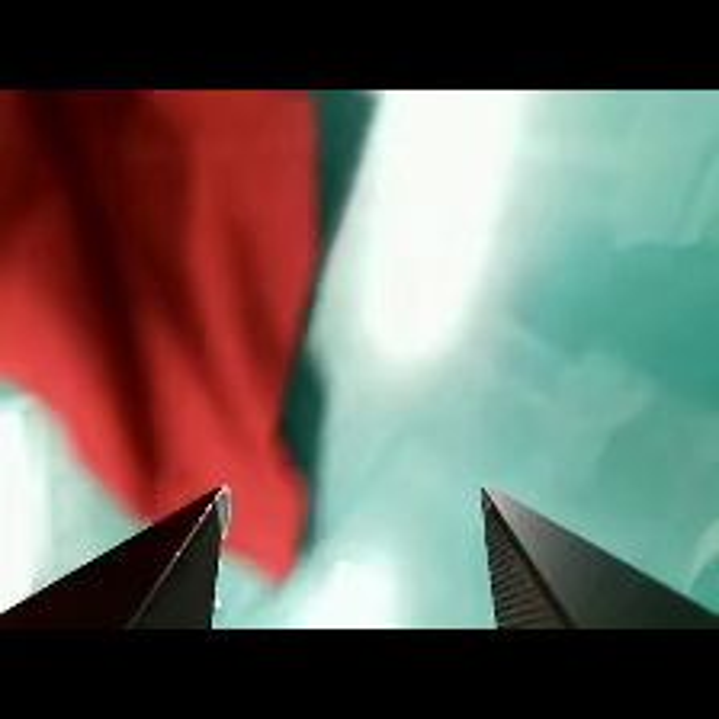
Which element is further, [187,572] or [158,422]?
[158,422]

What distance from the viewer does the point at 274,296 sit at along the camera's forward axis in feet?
0.837

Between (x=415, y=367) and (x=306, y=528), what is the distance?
88 millimetres

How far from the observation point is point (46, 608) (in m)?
0.109

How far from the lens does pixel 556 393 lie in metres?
0.223

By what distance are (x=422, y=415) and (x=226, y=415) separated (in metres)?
0.080

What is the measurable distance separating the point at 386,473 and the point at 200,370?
8.2 cm

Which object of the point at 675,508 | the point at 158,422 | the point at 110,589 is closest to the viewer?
the point at 110,589

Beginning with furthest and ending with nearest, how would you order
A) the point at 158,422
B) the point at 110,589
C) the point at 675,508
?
1. the point at 158,422
2. the point at 675,508
3. the point at 110,589

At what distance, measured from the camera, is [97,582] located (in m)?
0.118

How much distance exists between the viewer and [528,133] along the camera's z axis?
201 millimetres

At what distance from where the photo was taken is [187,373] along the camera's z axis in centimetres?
28.7

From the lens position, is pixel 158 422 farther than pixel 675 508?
Yes

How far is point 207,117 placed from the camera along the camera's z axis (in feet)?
0.783

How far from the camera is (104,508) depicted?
13.53 inches

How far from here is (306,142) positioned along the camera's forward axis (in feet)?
0.743

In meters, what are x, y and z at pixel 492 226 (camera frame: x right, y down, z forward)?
(0.053, -0.050, 0.214)

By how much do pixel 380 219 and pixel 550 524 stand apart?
0.119 metres

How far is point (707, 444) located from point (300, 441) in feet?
0.442

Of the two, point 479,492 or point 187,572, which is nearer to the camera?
point 187,572

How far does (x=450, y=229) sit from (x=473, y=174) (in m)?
0.017

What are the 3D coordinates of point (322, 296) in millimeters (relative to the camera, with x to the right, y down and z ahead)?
(4, -35, 249)

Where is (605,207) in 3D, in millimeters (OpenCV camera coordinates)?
(79, -52, 198)
